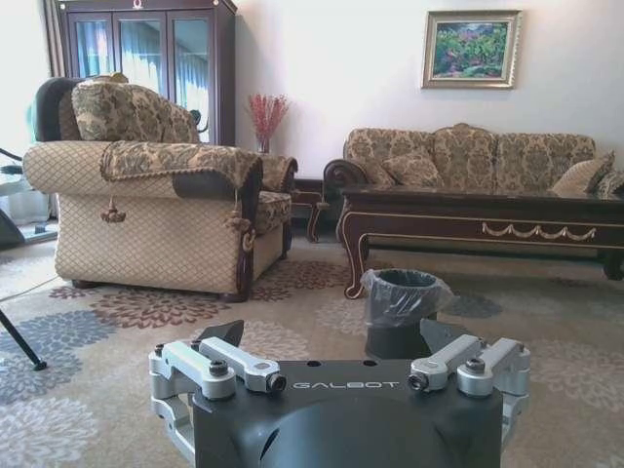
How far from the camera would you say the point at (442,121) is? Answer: 357 centimetres
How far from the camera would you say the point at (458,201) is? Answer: 164 centimetres
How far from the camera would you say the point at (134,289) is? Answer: 183 centimetres
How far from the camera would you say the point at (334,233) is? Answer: 344 centimetres
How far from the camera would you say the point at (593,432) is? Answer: 92 centimetres
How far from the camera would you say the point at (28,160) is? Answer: 151 centimetres
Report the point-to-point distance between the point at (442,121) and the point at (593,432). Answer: 312 centimetres
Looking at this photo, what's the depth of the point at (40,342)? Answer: 127 centimetres
